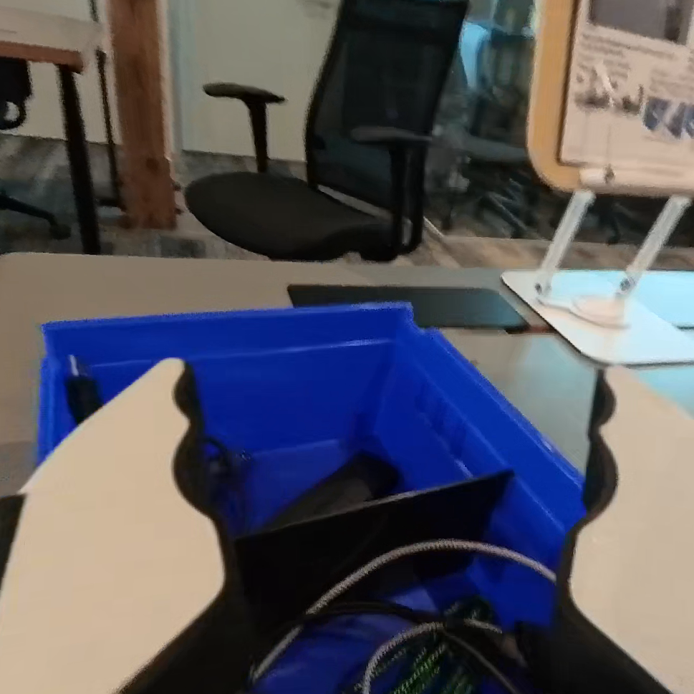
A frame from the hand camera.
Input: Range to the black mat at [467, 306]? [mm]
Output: 649 millimeters.
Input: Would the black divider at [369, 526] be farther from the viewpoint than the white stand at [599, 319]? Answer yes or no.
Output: No.
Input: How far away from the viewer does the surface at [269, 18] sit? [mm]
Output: 3598 millimeters.
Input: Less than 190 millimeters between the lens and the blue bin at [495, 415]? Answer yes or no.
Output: No.
